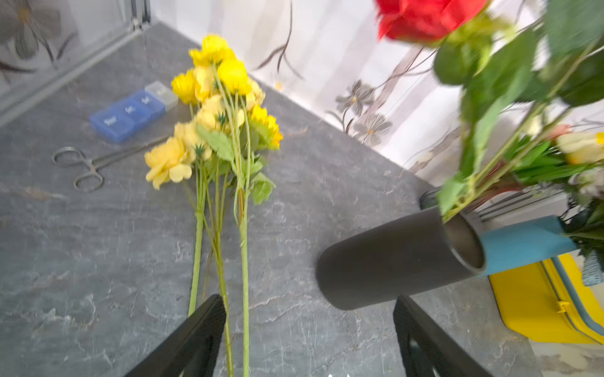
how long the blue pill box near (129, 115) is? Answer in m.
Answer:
0.115 metres
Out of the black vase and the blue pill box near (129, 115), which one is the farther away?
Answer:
the blue pill box
